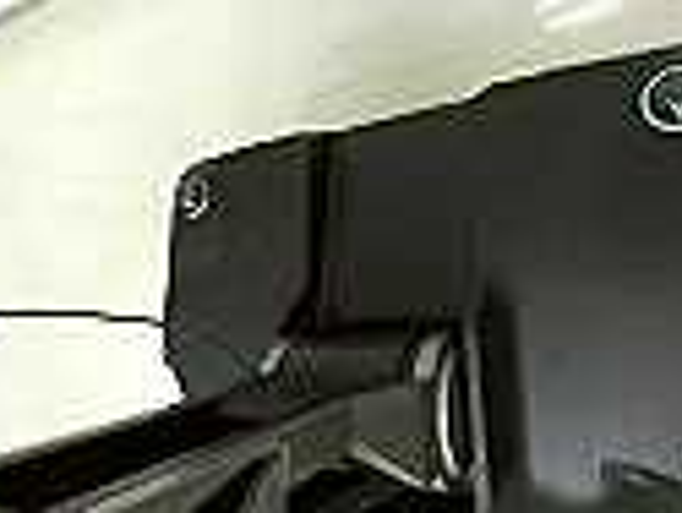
Taking depth into account, point [368, 231] and point [575, 171] are 23 centimeters apart.
Along the camera's viewing axis, point [575, 171] is 40 centimeters out.
Between point [531, 417] and point [133, 428], the one closer to the camera is point [133, 428].
For point [368, 231] versus point [297, 35], the deeper object is point [297, 35].
Taking point [324, 90] as the reference, point [40, 237] is farther away by 45 centimeters.
The segment joining point [40, 237] and point [531, 417] has a length of 132 centimeters.
